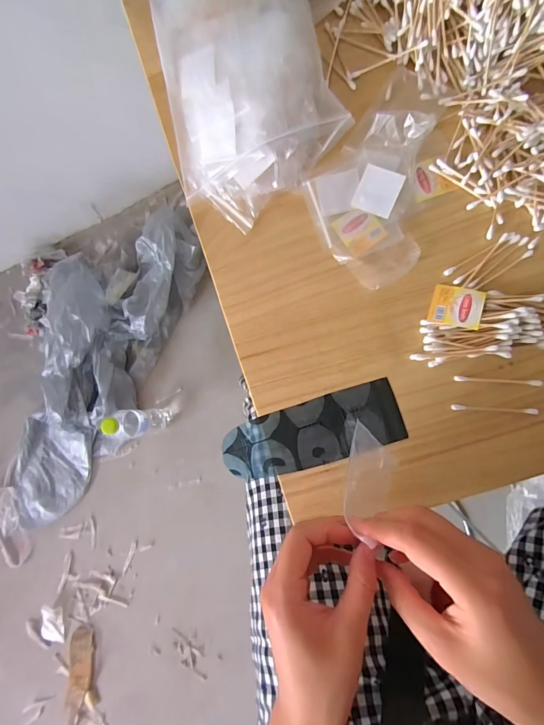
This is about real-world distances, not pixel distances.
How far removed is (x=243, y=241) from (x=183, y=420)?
2.116 feet

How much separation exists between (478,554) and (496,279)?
0.24m

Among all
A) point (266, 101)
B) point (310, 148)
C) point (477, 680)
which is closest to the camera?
point (477, 680)

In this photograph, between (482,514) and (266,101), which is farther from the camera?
(482,514)

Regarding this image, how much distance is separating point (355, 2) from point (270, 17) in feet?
0.42

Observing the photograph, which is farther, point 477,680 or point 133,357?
point 133,357

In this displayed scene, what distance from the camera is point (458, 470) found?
31.7 cm

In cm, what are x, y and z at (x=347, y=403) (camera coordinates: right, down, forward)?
(7.3, 3.9, 33.8)

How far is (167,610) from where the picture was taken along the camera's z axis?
890mm

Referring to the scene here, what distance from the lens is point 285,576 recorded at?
9.16 inches

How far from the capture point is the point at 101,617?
0.90 m

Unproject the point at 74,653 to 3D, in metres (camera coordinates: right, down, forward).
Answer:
(-0.497, 0.730, 0.884)

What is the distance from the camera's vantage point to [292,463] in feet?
1.13

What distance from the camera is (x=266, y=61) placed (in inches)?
12.20

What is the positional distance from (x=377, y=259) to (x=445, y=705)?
39.0cm

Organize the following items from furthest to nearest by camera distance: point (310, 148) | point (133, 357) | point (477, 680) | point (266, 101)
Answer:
point (133, 357) → point (310, 148) → point (266, 101) → point (477, 680)

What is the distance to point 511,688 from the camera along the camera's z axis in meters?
0.19

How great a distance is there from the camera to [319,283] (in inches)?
13.64

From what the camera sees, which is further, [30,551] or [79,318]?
[30,551]

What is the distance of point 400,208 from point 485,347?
153 millimetres

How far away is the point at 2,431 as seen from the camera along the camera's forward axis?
1.00m

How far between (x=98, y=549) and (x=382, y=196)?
1.03 meters

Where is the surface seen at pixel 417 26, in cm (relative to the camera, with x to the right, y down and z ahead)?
(13.9, -32.1, 33.6)
